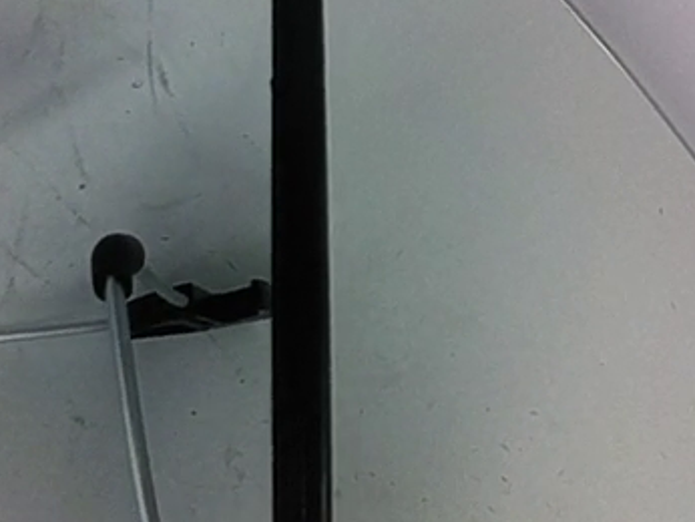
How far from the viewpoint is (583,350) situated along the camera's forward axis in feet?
1.357

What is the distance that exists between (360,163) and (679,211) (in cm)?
30.4

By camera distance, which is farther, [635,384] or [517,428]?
[635,384]

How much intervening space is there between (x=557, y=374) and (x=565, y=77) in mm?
241

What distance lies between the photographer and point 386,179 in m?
0.385

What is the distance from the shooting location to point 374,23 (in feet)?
1.401

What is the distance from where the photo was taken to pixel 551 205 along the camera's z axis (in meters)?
0.445

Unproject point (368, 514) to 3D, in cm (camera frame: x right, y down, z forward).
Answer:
(1.1, 11.9, 31.0)

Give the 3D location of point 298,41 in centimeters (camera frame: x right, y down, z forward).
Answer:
(-0.6, -2.9, 8.8)

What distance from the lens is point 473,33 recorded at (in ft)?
1.545

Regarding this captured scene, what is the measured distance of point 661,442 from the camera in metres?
0.424

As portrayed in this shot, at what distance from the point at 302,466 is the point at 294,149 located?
39 millimetres

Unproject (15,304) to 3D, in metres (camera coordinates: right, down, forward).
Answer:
(-0.138, 0.019, 0.266)

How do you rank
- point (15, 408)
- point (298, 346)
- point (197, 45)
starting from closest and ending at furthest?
point (298, 346) < point (15, 408) < point (197, 45)

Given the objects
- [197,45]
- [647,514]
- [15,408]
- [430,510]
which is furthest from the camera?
[647,514]

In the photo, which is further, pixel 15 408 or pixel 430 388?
pixel 430 388

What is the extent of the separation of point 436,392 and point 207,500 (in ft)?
0.434

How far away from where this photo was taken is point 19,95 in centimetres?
29.7

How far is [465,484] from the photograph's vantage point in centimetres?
34.1

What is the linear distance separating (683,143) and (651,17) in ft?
0.413

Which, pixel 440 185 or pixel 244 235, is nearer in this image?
pixel 244 235

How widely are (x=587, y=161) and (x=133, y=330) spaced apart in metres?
0.345

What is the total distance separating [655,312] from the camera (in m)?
0.463
